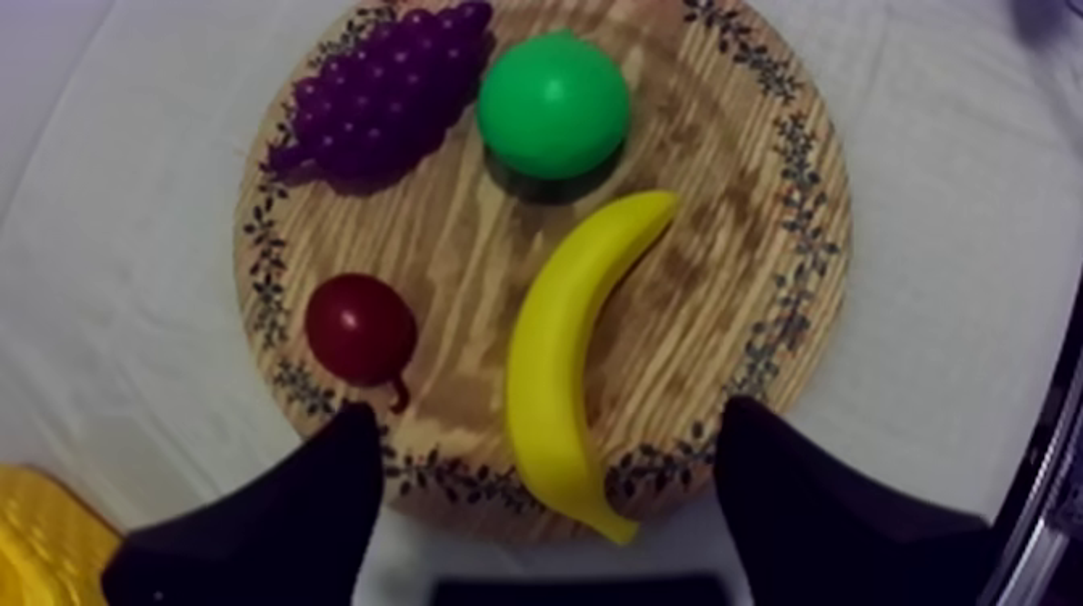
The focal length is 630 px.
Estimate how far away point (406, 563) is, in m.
0.304
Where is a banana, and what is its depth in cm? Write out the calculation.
Pixel: (558, 463)
Endpoints: (564, 514), (600, 210)
Size in the image = √((600 - 564)² + (514 - 210)²) = 306 px
Real size ≈ 13.8 cm
Distance = focal length × real size / size in the image = 630 × 13.8 / 306 = 28.4 cm
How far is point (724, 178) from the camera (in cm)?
30.0
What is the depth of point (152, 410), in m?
0.349
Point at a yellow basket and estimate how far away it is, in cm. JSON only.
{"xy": [58, 543], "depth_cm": 25.0}
